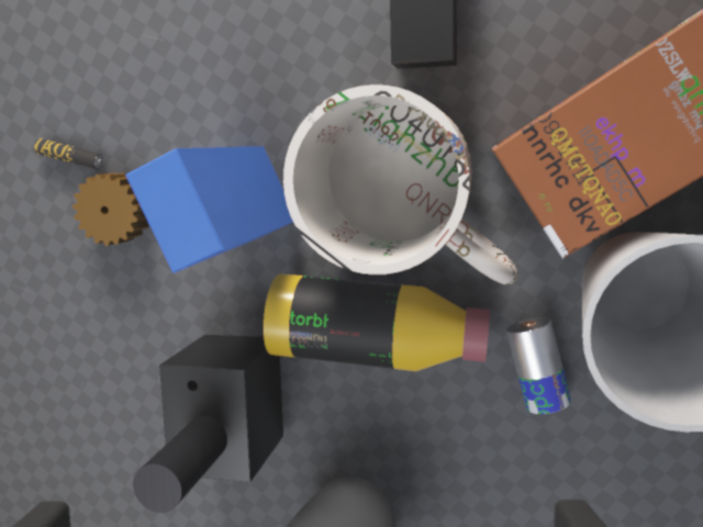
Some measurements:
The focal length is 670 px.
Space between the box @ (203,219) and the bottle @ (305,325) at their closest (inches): 1
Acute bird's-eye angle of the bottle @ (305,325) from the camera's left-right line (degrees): 3
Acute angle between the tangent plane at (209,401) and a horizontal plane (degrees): 0
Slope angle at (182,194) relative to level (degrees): 0
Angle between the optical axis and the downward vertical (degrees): 16
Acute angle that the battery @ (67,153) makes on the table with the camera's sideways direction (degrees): 13
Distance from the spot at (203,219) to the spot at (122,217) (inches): 6
